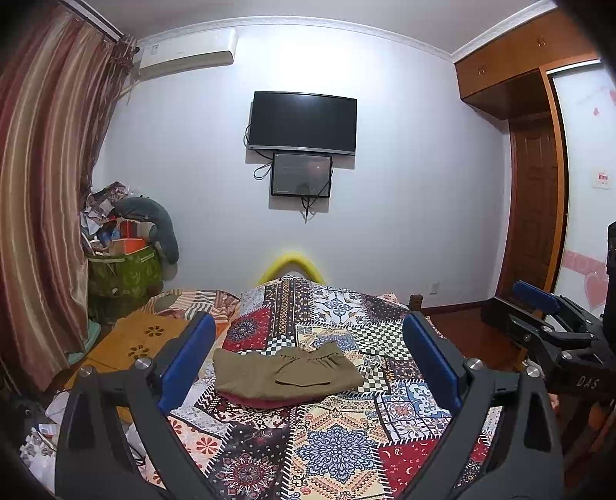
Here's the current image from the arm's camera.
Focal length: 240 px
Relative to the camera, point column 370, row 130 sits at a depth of 1.541 meters.
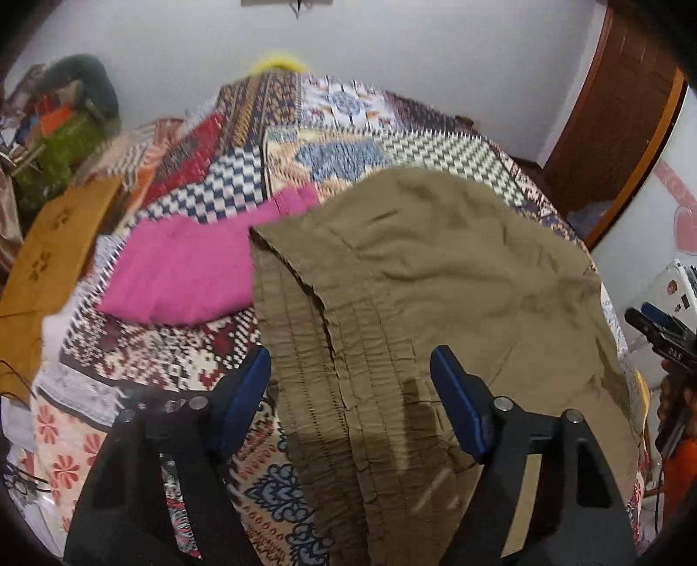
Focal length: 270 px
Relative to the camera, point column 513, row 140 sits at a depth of 1.582 meters.
